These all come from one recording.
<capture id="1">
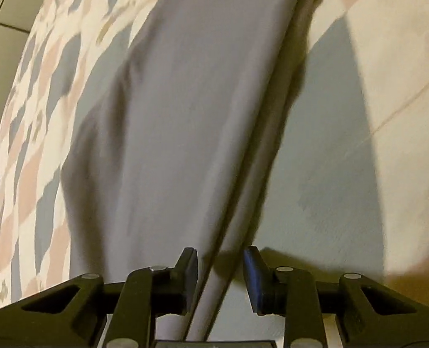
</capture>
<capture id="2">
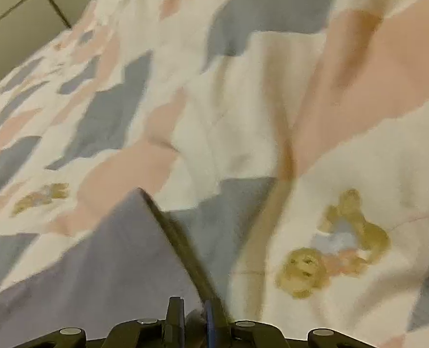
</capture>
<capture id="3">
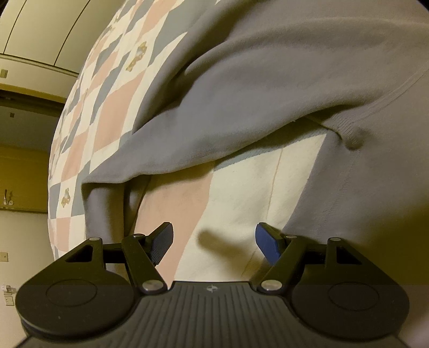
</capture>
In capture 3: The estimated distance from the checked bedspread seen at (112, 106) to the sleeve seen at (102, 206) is 24 centimeters.
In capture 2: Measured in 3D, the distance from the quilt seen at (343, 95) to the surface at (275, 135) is 6 centimeters.
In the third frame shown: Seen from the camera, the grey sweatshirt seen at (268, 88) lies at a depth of 14 centimeters.
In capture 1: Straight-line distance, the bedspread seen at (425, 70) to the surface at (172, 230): 17 centimeters.
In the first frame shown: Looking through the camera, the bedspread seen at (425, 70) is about 11 centimeters away.
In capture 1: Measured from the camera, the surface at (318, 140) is 14 centimeters away.
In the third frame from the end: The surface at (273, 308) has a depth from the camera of 9 centimeters.
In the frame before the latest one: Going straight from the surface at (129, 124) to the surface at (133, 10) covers 19 centimeters.
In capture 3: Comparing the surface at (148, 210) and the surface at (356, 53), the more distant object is the surface at (148, 210).
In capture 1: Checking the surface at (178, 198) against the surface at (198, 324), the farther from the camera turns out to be the surface at (178, 198).
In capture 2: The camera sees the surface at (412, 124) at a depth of 18 centimeters.
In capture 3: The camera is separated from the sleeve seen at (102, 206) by 22 centimeters.
